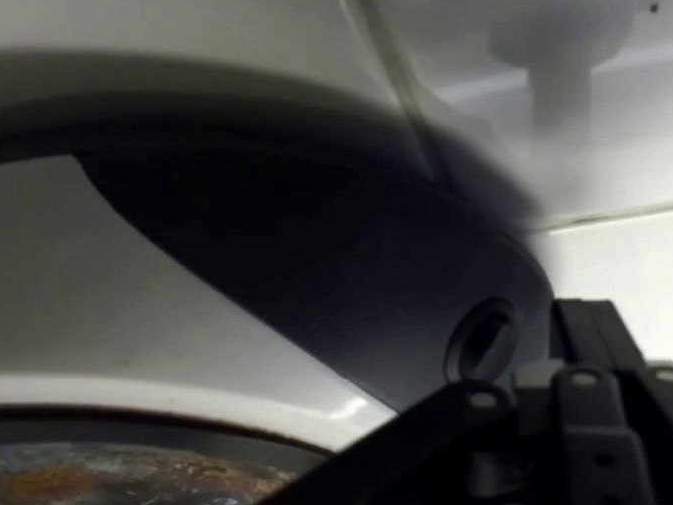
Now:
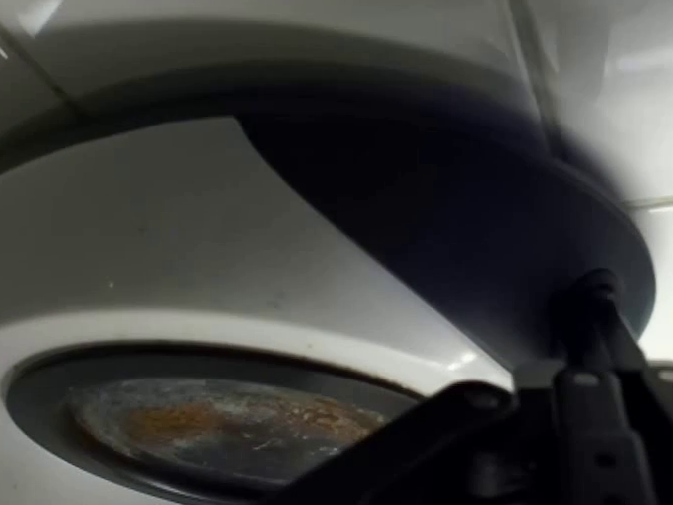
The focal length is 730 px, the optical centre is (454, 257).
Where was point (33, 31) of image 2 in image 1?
out of view
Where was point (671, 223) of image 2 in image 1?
[565, 246]
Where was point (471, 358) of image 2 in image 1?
[360, 404]
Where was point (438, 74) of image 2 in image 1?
[303, 100]
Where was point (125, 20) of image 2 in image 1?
out of view
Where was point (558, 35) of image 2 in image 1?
[424, 57]
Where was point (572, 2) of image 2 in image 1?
[435, 22]
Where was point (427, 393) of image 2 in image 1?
[311, 442]
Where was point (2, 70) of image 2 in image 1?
out of view
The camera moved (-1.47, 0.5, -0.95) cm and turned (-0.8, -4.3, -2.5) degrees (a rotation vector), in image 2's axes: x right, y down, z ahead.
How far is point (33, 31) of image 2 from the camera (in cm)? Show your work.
In image 1: out of view, so can't triangulate
Depth by eye ≈ 16.1 cm
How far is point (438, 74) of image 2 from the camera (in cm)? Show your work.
In image 1: (303, 100)
Lens distortion: small
Corrected for the turn = (303, 100) rotated by (0.8, 4.3, 2.5) degrees = (366, 86)
Shift in x = 366 - 438 = -72 px
Pixels from centre = 366 - 454 = -88 px
Depth = (focal length · move right - pixels from centre · move ahead) / shift = (730 · (-1.47) - (-88) · (-0.95)) / (-72) = (-1073.1 - 83.6) / (-72) = -1156.7 / (-72) = 16.1 cm
